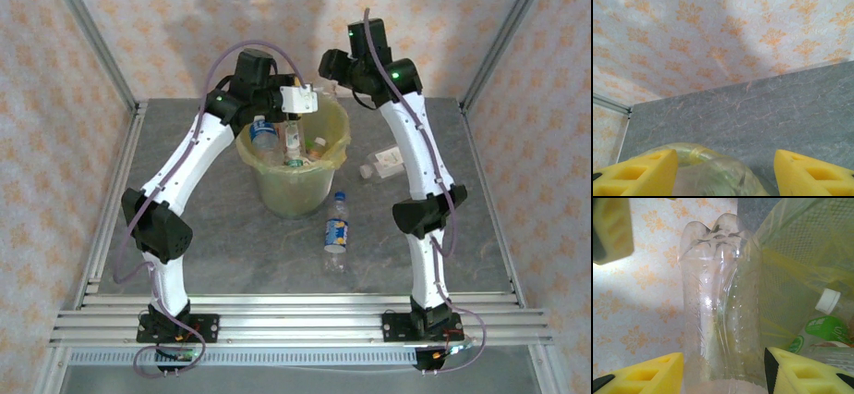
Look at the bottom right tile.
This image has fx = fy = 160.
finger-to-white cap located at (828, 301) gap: 16.7 centimetres
